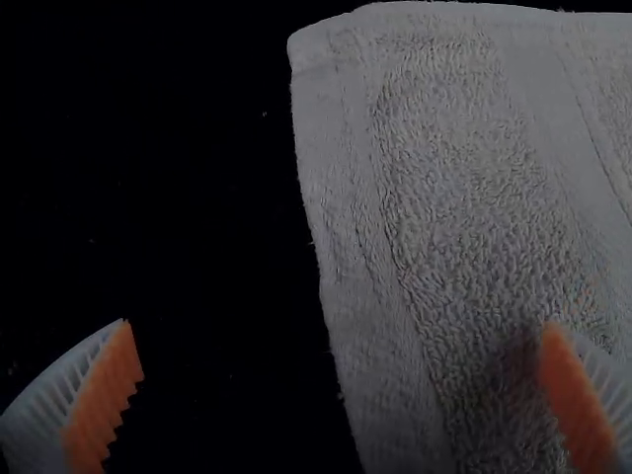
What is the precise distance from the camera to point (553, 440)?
0.357 ft

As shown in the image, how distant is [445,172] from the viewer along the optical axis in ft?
0.43

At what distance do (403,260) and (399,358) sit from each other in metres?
0.02

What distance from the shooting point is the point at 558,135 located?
0.14 metres

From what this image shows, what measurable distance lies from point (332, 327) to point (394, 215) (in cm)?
3.0

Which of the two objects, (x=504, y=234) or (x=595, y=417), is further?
(x=504, y=234)

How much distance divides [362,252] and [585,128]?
0.244 feet

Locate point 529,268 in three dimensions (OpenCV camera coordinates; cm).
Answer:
(4.4, 0.5, 12.3)

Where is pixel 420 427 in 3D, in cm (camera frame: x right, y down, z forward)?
(1.6, 3.9, 11.1)

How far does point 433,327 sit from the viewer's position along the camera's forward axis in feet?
0.39

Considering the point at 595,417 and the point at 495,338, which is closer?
the point at 595,417

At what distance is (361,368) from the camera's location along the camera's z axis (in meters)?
0.12

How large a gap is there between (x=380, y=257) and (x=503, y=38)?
8.1cm

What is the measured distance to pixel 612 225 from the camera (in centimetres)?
12.8

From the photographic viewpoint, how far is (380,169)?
5.18 inches

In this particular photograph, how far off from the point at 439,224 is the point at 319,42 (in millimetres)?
63

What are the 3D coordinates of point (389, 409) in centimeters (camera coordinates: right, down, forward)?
(1.0, 3.5, 11.2)

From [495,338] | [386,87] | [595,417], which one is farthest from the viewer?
[386,87]

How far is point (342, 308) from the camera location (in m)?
0.12

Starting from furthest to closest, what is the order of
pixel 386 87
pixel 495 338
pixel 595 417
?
pixel 386 87 → pixel 495 338 → pixel 595 417

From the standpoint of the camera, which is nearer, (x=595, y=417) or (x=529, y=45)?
(x=595, y=417)

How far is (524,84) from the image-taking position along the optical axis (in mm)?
142

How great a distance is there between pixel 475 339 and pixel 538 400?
0.070 feet
